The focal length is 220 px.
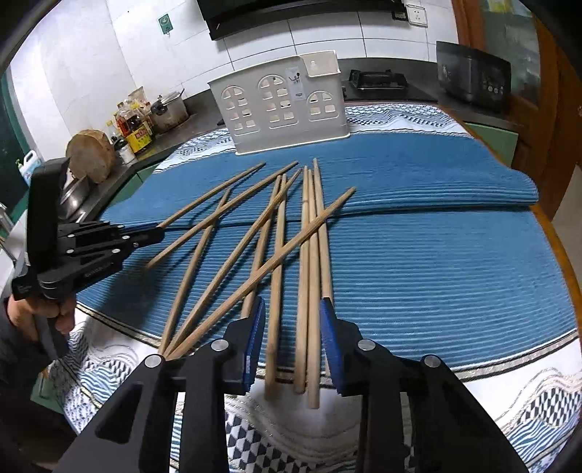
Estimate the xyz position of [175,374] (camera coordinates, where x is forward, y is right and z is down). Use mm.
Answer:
(65, -42, 46)

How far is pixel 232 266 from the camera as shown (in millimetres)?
194

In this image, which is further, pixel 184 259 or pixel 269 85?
pixel 269 85

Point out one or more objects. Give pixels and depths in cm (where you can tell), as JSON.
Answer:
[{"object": "white holder", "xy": [284, 106], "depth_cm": 27.6}, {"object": "patterned cloth", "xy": [502, 395]}, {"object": "folded blue mat", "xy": [436, 255], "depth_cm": 15.8}, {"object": "appliance", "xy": [472, 80]}, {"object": "wooden block", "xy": [91, 153]}, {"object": "stove", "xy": [376, 80], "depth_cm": 60.6}]

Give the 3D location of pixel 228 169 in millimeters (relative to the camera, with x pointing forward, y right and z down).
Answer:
(327, -97, -123)

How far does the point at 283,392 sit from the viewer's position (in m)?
0.123

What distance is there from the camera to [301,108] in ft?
0.911

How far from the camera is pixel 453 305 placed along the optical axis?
128mm

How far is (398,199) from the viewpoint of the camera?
191 mm

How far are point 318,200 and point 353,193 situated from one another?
36 millimetres

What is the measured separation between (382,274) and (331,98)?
25.4 centimetres

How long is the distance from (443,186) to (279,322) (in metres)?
0.204

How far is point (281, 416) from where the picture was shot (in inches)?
4.42

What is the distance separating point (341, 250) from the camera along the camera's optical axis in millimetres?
186

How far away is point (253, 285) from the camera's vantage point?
174mm

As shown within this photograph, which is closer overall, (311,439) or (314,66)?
(311,439)

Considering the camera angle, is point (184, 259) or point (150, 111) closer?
point (184, 259)

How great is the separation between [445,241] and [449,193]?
5.5 cm
